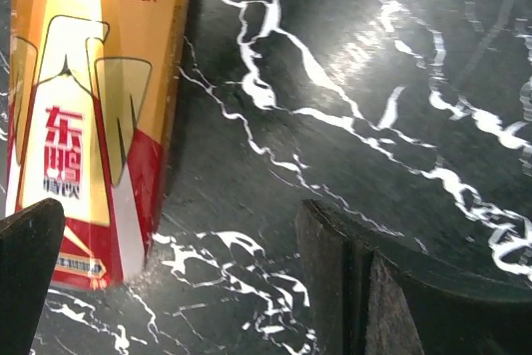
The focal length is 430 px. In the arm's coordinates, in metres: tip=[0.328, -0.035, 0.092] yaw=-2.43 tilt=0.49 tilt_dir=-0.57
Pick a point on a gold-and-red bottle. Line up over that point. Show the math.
Gold-and-red bottle: pixel (90, 109)
Going straight down, the gripper lands at: (206, 130)
Error right in the picture ≈ -0.035 m
Error up in the picture ≈ 0.029 m
Picture right, in the arm's axes = (cos(yaw), sin(yaw)) = (cos(-2.43), sin(-2.43)) = (-0.757, -0.653)
Picture up, in the arm's axes = (-sin(yaw), cos(yaw)) = (0.653, -0.757)
Move = error right · picture right + error up · picture up = -0.035 · (-0.757, -0.653) + 0.029 · (0.653, -0.757) = (0.045, 0.001) m
Target = tip + move = (0.328, -0.035) + (0.045, 0.001) = (0.373, -0.034) m
Distance to move = √(0.045² + 0.001²) = 0.045 m
Lined up before the move (within 0.02 m)? 0.045 ≥ 0.02, so no
